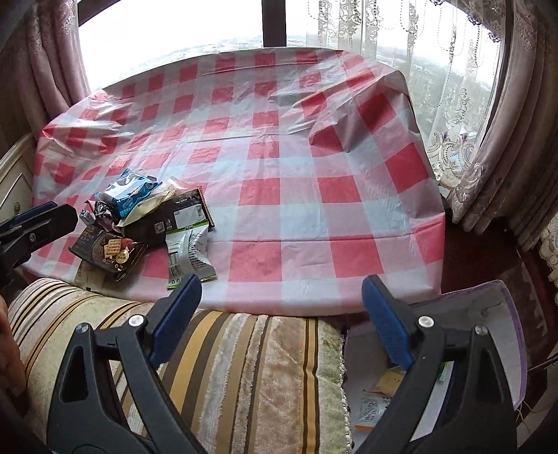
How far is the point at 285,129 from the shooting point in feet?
1.342

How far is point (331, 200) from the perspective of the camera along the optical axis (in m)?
0.290

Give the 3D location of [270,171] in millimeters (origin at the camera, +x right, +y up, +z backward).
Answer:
(-14, 86, -334)

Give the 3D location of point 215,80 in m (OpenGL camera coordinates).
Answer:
(-0.173, 0.388, -0.472)

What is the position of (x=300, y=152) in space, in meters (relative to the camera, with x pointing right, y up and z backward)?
(0.037, 0.129, -0.365)

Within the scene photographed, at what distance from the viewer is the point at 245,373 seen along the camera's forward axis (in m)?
0.122

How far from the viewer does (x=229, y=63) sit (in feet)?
1.535

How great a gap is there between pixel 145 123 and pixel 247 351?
1.999ft

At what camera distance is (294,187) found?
30.8cm

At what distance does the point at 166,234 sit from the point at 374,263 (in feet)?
0.820

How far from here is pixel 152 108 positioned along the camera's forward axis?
1.575ft

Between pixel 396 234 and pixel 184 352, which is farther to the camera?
pixel 396 234

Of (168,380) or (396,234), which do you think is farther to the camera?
(396,234)

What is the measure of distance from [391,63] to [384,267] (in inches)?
27.55

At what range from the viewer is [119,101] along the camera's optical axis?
1.537ft

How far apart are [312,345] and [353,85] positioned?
400mm

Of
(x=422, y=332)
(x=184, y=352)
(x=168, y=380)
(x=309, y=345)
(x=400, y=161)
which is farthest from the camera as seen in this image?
(x=400, y=161)

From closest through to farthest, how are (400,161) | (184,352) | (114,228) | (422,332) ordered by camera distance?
1. (422,332)
2. (184,352)
3. (114,228)
4. (400,161)

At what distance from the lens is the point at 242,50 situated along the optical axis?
18.23 inches

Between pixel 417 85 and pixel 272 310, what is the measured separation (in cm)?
89.6

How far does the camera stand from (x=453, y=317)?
0.944 feet

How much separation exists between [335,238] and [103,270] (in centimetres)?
28.4

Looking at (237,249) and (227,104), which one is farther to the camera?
(227,104)
